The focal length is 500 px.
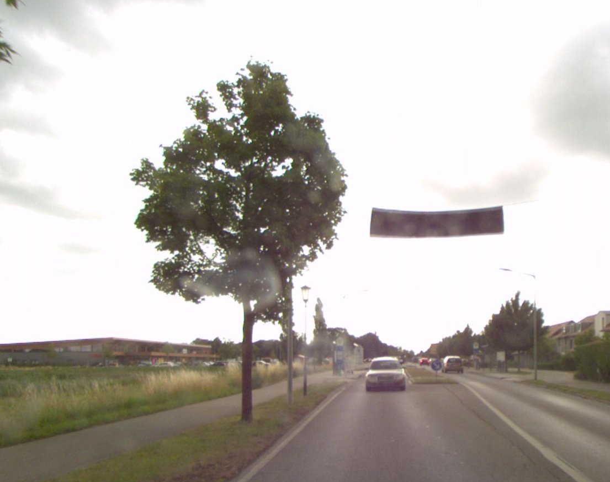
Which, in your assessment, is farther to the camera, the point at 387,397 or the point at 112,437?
the point at 387,397

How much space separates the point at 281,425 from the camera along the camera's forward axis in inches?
417

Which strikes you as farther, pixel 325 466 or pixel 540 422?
pixel 540 422

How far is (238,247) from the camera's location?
10243 mm

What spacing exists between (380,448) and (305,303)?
36.0ft

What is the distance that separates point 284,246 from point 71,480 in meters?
5.89

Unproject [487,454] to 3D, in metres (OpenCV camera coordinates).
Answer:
(2.93, 3.36, 7.30)

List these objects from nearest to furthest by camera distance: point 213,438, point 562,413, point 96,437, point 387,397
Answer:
1. point 213,438
2. point 96,437
3. point 562,413
4. point 387,397

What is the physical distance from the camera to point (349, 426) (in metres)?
11.2

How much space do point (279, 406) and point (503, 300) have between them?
32576 mm

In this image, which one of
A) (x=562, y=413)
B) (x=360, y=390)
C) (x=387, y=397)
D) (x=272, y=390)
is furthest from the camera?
(x=272, y=390)

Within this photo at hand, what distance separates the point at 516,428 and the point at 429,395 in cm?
891

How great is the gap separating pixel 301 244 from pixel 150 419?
7602 mm

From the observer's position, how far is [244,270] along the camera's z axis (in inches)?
425

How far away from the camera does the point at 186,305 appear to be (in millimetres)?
11197

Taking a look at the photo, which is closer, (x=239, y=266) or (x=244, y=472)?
(x=244, y=472)

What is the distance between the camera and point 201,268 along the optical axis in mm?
12029

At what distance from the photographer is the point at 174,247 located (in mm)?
10331

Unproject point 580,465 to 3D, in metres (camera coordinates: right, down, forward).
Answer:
(3.96, 3.13, 6.30)

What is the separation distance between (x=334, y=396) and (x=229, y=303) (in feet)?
34.4

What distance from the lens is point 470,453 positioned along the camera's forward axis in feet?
24.5

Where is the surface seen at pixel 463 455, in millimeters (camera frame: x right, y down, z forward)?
(2532, 3370, 7326)

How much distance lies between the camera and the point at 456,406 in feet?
47.2
